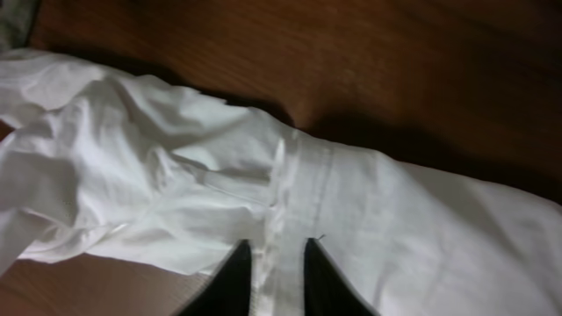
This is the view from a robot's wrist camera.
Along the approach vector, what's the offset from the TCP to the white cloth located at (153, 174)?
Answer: 102 millimetres.
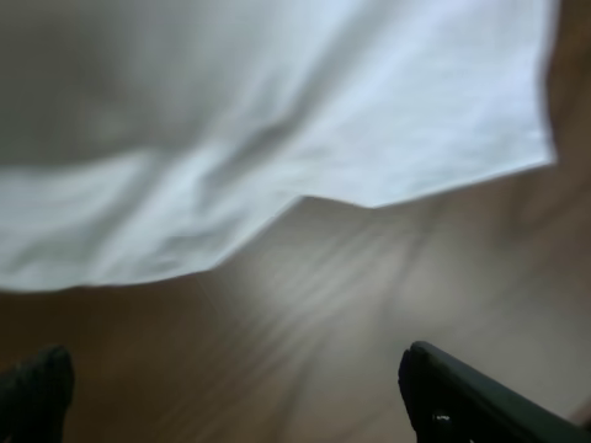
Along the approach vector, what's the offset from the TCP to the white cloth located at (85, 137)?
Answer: 110 millimetres.
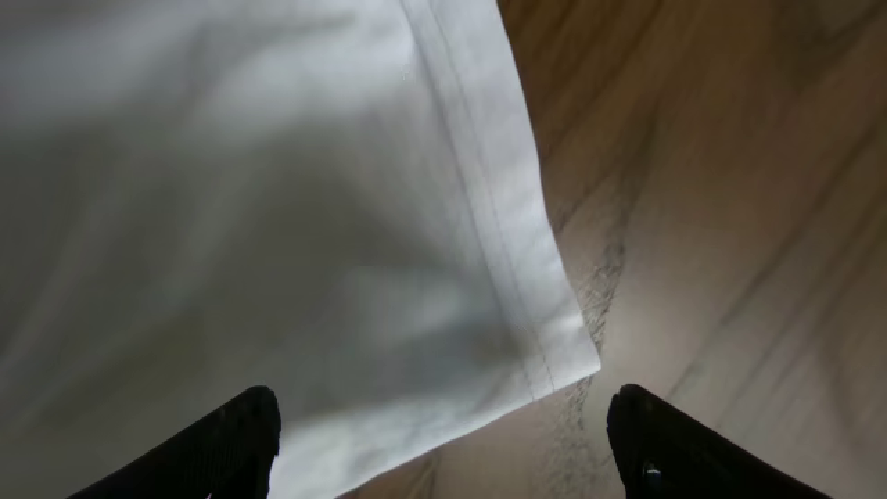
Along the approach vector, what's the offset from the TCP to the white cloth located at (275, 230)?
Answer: 26 millimetres.
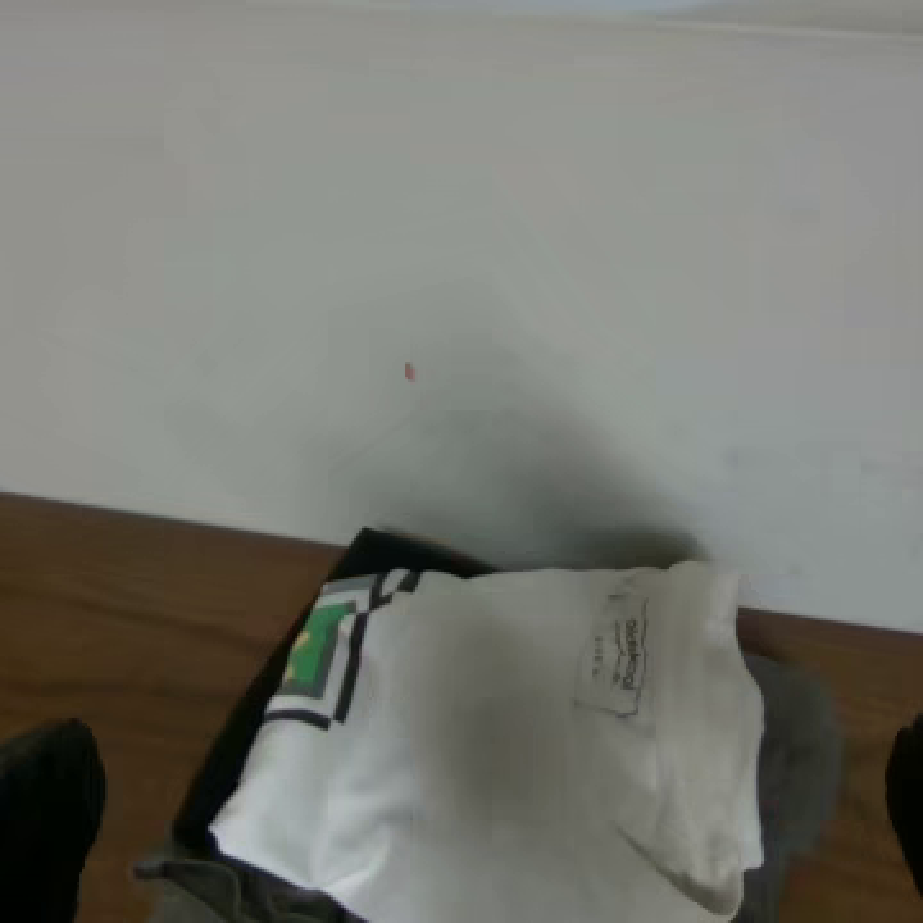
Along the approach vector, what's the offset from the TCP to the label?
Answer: 233 millimetres.
